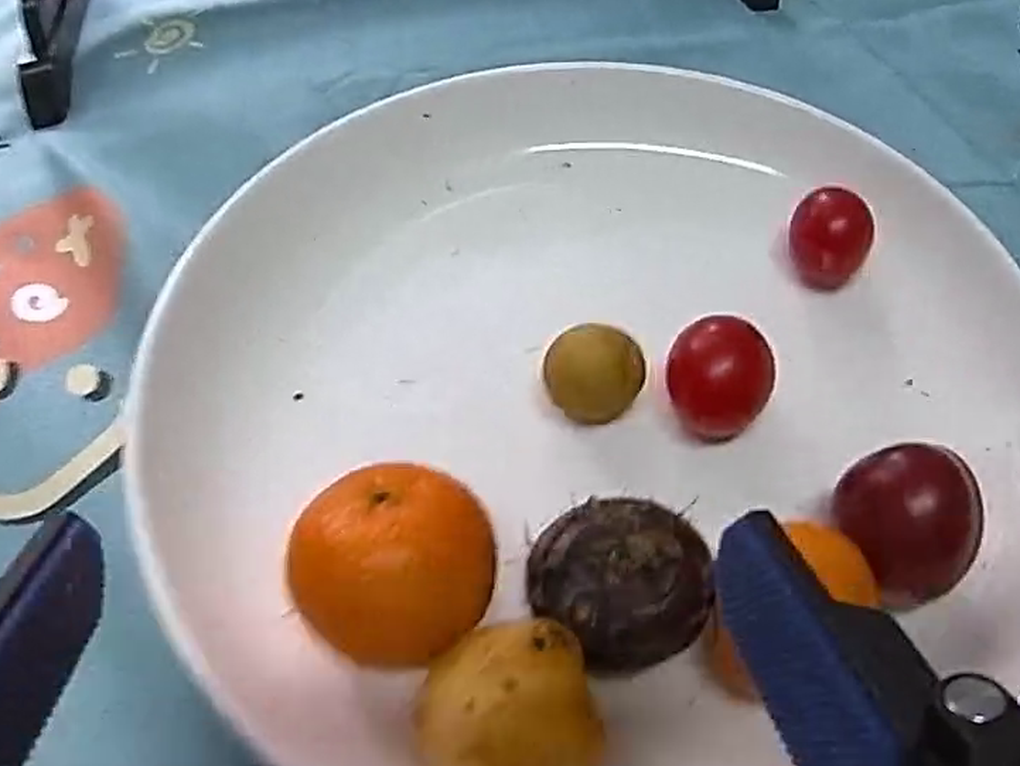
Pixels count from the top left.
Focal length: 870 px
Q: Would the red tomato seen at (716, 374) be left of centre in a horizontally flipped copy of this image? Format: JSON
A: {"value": "yes"}
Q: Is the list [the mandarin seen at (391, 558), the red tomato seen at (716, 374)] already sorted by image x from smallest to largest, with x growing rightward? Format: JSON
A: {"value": "yes"}
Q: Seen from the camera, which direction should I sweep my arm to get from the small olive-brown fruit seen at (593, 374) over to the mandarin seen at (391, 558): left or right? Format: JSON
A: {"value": "left"}
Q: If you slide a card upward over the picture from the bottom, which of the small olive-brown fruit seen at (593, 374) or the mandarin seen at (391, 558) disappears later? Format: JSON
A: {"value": "the small olive-brown fruit"}
